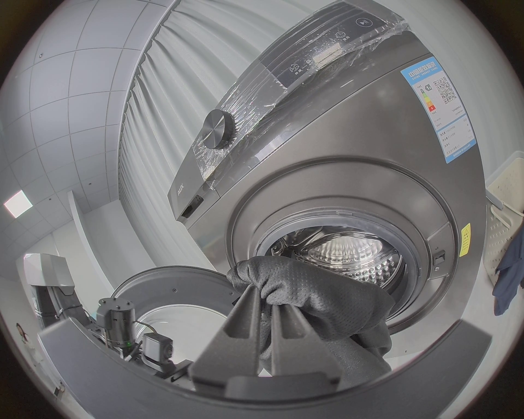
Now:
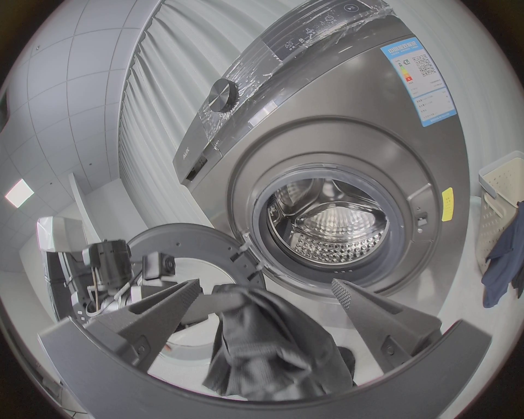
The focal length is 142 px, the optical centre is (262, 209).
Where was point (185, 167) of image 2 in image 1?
[180, 204]
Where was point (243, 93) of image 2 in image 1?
[240, 127]
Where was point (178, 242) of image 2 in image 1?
[174, 289]
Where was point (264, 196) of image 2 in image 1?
[268, 241]
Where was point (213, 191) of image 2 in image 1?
[211, 231]
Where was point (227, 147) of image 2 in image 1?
[225, 188]
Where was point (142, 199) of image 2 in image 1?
[141, 223]
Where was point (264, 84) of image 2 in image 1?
[266, 117]
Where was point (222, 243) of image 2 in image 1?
[223, 288]
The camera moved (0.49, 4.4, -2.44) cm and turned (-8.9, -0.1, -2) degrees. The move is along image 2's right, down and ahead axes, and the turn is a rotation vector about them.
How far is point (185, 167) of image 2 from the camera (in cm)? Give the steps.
In image 1: (180, 204)
Lens distortion: too large to triangulate
Depth ≈ 34.5 cm
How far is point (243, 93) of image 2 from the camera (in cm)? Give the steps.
In image 1: (240, 127)
Lens distortion: too large to triangulate
Depth ≈ 18.0 cm
